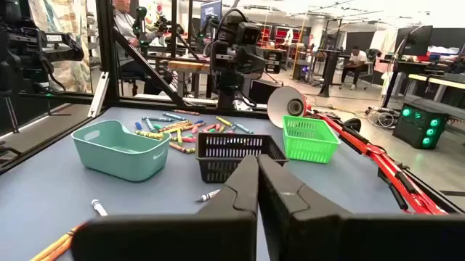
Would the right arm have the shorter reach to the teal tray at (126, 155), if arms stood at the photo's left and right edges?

No.

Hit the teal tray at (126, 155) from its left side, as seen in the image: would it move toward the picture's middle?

Yes.

